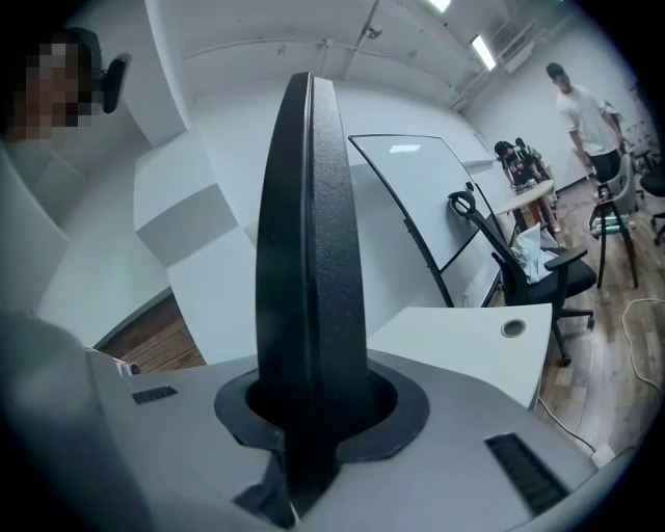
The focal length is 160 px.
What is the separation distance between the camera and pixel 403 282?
0.965 metres

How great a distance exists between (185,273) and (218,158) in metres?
0.670

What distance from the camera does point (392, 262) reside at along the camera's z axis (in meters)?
0.971

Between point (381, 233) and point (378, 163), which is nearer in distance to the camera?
point (378, 163)

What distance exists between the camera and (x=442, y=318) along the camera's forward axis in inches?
18.79

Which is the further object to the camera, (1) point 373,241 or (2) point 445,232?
(1) point 373,241

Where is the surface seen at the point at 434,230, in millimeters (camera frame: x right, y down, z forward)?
(544, -194, 734)

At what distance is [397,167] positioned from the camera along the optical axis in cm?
76.6

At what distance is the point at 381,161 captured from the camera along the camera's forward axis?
0.746m

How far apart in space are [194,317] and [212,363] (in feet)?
0.668

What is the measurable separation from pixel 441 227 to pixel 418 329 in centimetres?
58.7

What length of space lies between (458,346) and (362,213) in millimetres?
882

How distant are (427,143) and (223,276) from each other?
5.341 ft

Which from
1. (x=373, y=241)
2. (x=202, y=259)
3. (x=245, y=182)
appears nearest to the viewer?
(x=202, y=259)

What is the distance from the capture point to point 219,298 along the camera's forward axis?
0.555 meters

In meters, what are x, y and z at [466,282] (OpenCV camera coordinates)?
(1.163, 0.132, 1.120)

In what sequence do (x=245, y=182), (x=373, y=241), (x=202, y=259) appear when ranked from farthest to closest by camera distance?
(x=373, y=241) > (x=245, y=182) > (x=202, y=259)

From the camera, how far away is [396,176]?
74.6cm

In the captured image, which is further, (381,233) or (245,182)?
(381,233)

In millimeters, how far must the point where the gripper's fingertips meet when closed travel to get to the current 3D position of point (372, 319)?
841

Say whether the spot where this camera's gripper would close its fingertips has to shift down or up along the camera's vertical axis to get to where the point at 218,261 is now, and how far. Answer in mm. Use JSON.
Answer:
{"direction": "up", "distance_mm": 76}

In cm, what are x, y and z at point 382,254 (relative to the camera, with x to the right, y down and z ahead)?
(32.3, -8.1, 96.7)

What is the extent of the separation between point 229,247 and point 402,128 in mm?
1805

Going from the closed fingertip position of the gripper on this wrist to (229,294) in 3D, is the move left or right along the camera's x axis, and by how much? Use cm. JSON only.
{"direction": "left", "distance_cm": 40.8}

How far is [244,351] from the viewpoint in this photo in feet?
1.781

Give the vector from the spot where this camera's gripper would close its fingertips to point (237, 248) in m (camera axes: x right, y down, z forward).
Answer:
(-0.392, -0.129, 0.500)

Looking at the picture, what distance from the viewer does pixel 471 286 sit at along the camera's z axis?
1132mm
